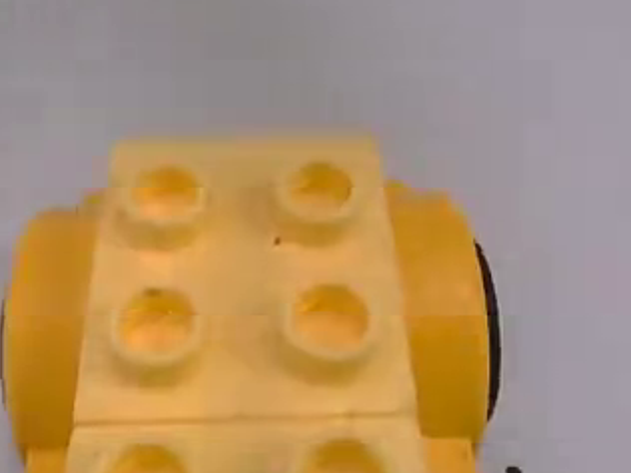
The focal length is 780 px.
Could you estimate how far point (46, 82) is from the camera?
15.6 cm
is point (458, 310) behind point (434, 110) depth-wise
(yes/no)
no
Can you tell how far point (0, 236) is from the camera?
13.1 cm
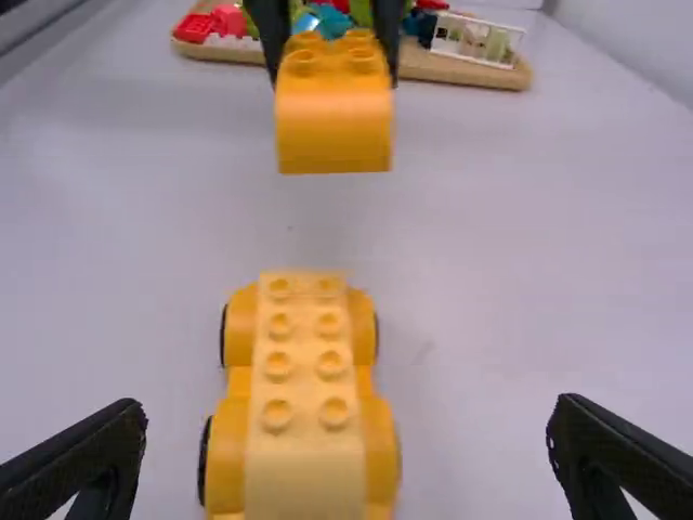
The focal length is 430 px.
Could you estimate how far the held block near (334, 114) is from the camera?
11.8 cm
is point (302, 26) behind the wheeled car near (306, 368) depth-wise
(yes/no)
yes
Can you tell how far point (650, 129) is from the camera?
41.3 cm
